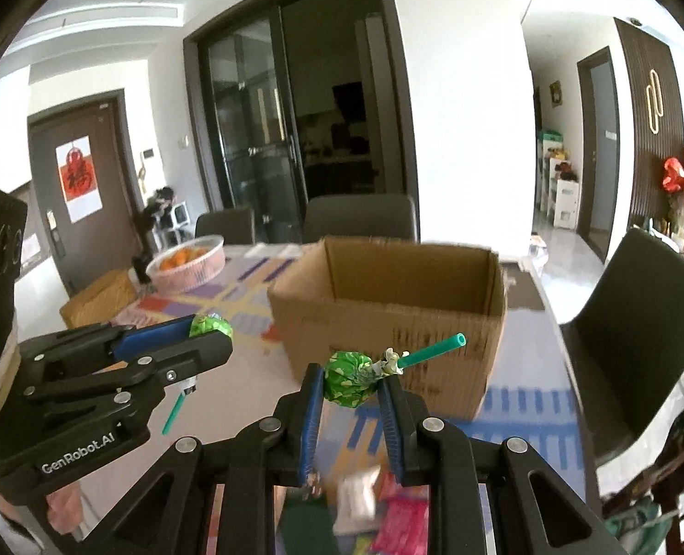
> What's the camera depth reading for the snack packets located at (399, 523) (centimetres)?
Looks like 16.1 cm.
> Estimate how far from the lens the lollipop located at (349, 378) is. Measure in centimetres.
About 10.5 cm from the camera.
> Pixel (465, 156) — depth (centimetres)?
Maybe 116.6 cm.
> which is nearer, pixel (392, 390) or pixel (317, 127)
Pixel (392, 390), I think.
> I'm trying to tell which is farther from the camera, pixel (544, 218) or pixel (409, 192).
Looks like pixel (544, 218).
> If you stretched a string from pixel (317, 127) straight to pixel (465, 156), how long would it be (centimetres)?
approx 274.3 cm
